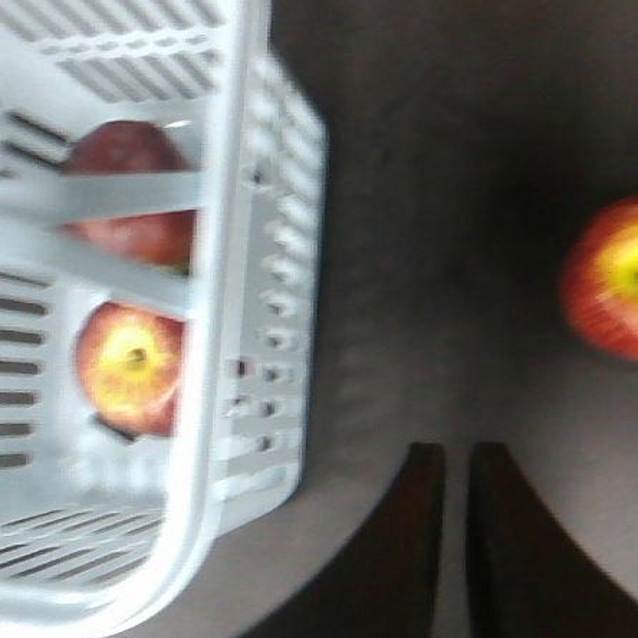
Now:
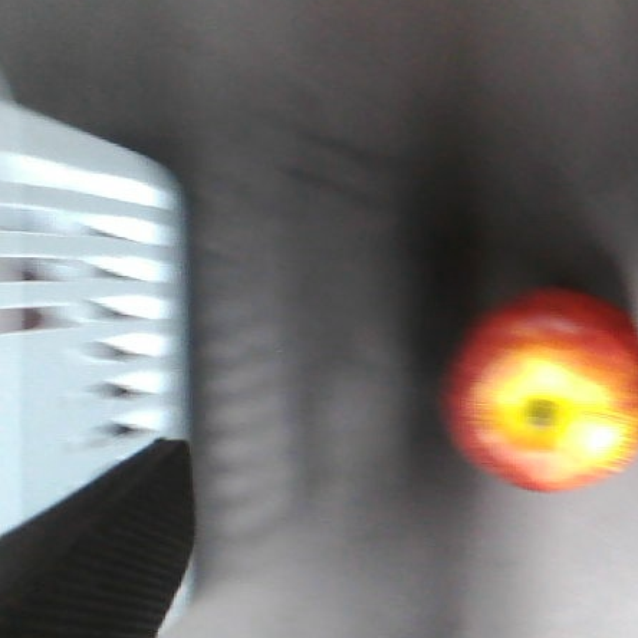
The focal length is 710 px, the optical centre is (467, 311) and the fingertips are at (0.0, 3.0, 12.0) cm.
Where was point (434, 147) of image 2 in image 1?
[546, 111]
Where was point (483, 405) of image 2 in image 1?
[601, 270]
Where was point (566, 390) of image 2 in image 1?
out of view
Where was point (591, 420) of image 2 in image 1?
out of view
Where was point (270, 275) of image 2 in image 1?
[394, 208]
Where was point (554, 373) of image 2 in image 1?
out of view
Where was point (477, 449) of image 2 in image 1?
[594, 308]
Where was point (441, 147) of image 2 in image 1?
[552, 112]
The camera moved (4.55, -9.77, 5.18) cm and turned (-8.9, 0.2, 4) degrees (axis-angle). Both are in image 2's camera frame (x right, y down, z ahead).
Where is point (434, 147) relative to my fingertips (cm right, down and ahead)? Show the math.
Match in image 1: (546, 111)
Lens distortion: small
Without the rotation = (546, 111) rotated by (8.9, -0.2, -4) degrees = (529, -20)
Shift in y = -20 − 147 = -167 px
Pixels from centre = -20 − 311 = -331 px
Depth = (focal length × move down − pixels from centre × move ahead) ÷ shift = (710 × (-9.77) − (-331) × 5.18) ÷ (-167) = (-6936.7 − (-1714.58)) ÷ (-167) = -5222.12 ÷ (-167) = 31.3 cm
Right of the camera = (x − centre x) × depth ÷ focal length = (434 − 467) × 31.3 ÷ 710 = -1.5 cm
Down from the camera = (y − centre y) × depth ÷ focal length = (147 − 311) × 31.3 ÷ 710 = -7.2 cm
Offset = (right, down, depth) − fingertips = (-1.5, -7.2, 31.3) − (0.0, 3.0, 12.0) = (-1.5, -10.2, 19.3) cm
Between the fingers? no
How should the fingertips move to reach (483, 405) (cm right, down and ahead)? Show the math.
Match in image 1: (601, 270)
Lens distortion: small
Without the rotation = (601, 270) rotated by (8.9, -0.2, -4) degrees = (594, 148)
Shift in y = 148 − 405 = -257 px
Pixels from centre = 148 − 311 = -163 px
Depth = (focal length × move down − pixels from centre × move ahead) ÷ shift = (710 × (-9.77) − (-163) × 5.18) ÷ (-257) = (-6936.7 − (-844.34)) ÷ (-257) = -6092.36 ÷ (-257) = 23.7 cm
Right of the camera = (x − centre x) × depth ÷ focal length = (483 − 467) × 23.7 ÷ 710 = 0.5 cm
Down from the camera = (y − centre y) × depth ÷ focal length = (405 − 311) × 23.7 ÷ 710 = 3.1 cm
Offset = (right, down, depth) − fingertips = (0.5, 3.1, 23.7) − (0.0, 3.0, 12.0) = (0.5, 0.1, 11.7) cm
Between the fingers? no
